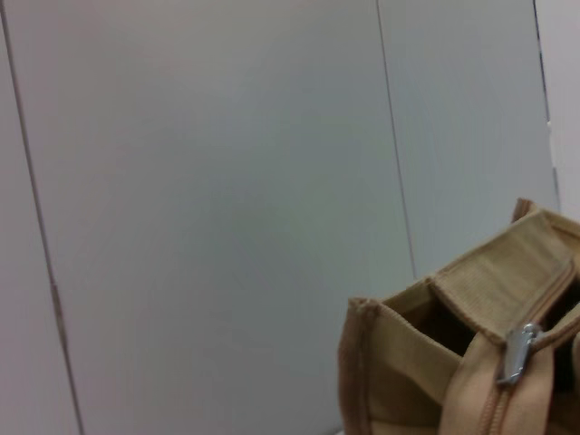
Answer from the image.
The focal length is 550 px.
From where this photo was taken, how far away is pixel x=207, y=23? No need to be exact. -> It's 48 centimeters away.
How far away does pixel x=374, y=141 sit from the point where this was shot? No need to be exact. -> Looks like 62 centimeters.
Is the separation between pixel x=77, y=286 and the camera under 70 centimeters? (yes/no) -> Yes
Pixel x=255, y=413 or pixel x=408, y=213: which one is nearer the camera? -> Going with pixel x=255, y=413.
